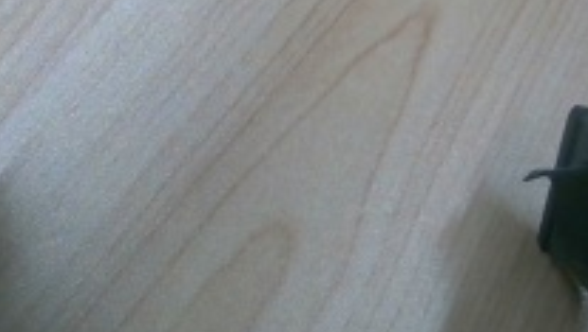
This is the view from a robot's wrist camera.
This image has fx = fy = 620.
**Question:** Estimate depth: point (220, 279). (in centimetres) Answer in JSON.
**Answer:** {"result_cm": 9.4}

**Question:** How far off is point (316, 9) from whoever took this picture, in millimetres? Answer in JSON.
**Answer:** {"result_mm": 114}

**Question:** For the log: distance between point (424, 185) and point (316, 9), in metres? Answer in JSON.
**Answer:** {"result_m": 0.037}

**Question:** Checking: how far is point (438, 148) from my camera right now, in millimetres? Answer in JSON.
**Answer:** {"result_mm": 107}

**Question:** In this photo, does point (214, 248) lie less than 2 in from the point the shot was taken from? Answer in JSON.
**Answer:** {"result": false}

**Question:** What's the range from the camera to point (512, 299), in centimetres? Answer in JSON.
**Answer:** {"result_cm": 9.9}

